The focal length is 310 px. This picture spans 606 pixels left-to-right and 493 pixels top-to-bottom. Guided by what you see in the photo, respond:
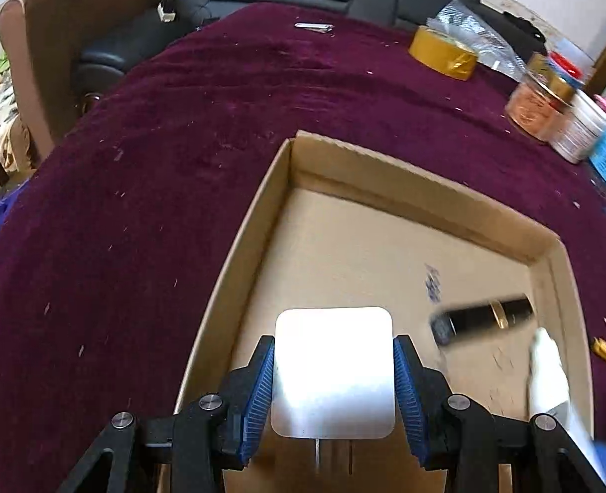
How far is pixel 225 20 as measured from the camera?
34.7 centimetres

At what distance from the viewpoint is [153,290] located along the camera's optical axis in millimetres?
139

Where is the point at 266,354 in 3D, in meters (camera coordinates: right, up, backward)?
(-0.013, -0.037, -0.101)

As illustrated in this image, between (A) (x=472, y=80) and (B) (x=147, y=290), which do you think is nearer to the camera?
(B) (x=147, y=290)

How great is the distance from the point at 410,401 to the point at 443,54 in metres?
0.465

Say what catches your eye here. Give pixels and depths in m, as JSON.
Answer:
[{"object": "shallow cardboard tray", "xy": [251, 248], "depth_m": 0.142}, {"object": "yellow tape roll", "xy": [442, 54], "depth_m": 0.354}, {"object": "white charger plug", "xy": [333, 378], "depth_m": 0.098}]

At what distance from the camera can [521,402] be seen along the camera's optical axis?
0.128 meters

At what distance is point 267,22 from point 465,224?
1.322 feet

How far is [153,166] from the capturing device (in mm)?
180

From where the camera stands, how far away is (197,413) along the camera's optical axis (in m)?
0.069

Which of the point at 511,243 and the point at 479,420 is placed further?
the point at 511,243

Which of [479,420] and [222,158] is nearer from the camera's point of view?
[479,420]

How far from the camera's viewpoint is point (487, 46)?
0.852m

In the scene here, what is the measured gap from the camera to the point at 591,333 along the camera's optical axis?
165 mm

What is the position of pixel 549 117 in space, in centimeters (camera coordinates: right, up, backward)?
(32.6, 18.4, -28.6)

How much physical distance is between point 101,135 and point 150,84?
0.075 m

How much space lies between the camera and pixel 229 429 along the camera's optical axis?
0.067 metres

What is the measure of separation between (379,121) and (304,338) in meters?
0.211
